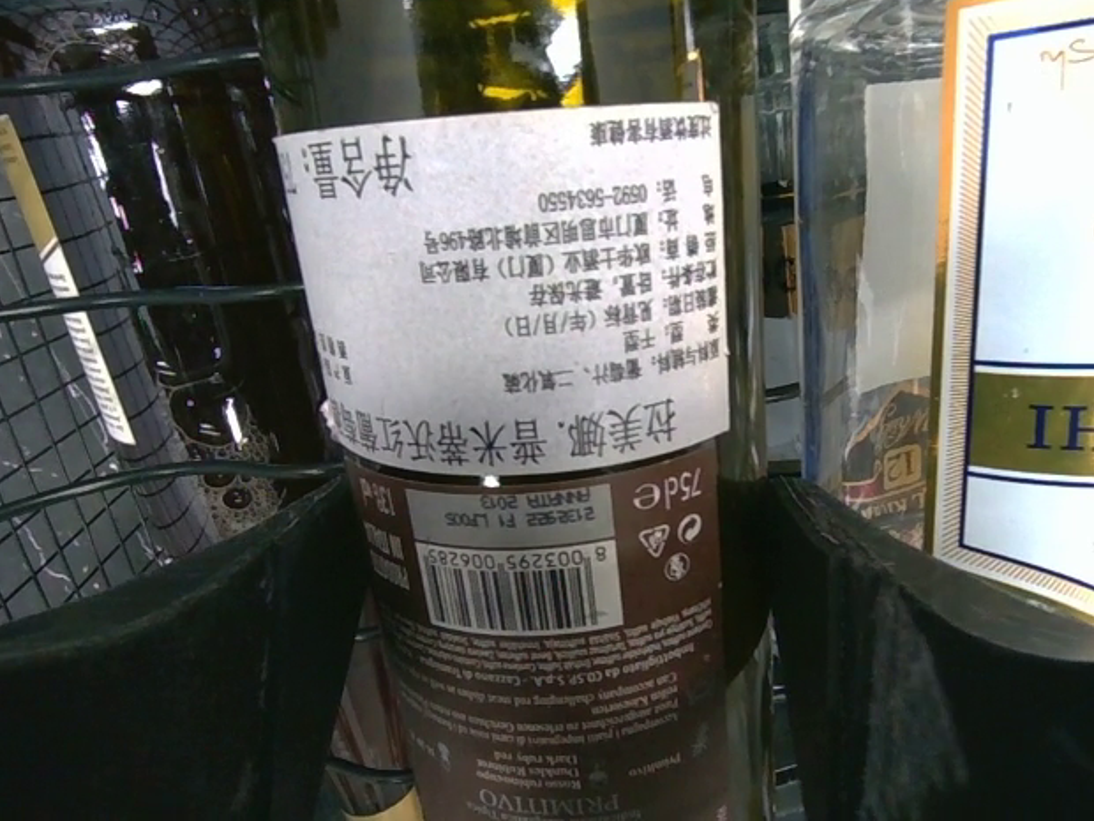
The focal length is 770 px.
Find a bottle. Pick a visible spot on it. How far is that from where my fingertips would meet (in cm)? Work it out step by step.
Where the fingertips would meet: pixel (574, 496), depth ≈ 14.9 cm
Bottle: pixel (517, 106), depth ≈ 9.0 cm
Forward = object depth - fingertip depth = 9.0 - 14.9 = -5.9 cm
Right of the fingertips ≈ -0.4 cm
Down from the fingertips ≈ -5.3 cm
Total distance = sqrt(forward^2 + right^2 + down^2) = sqrt((-5.9)^2 + (-0.4)^2 + (-5.3)^2) = 7.9 cm
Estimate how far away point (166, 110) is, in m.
0.173
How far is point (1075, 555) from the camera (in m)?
0.108
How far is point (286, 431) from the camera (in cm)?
20.2
